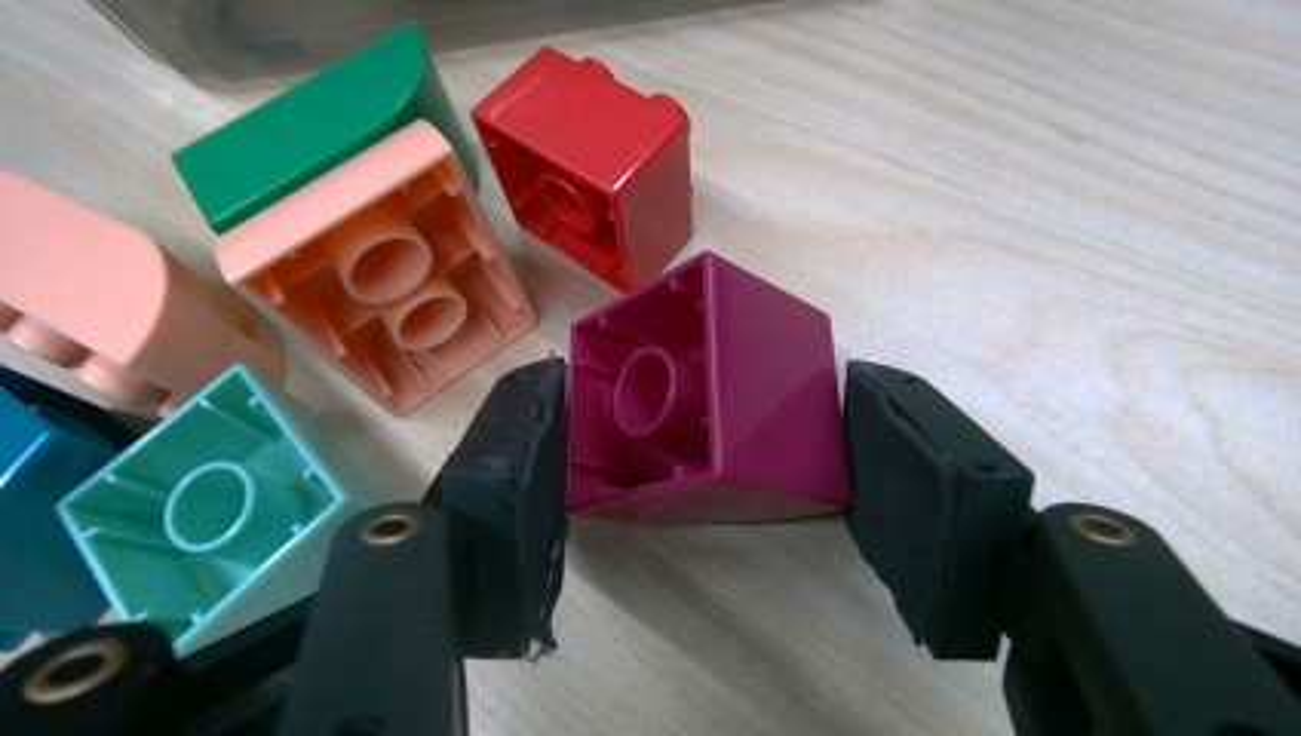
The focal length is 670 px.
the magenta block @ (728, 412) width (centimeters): 4
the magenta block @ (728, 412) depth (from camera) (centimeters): 7
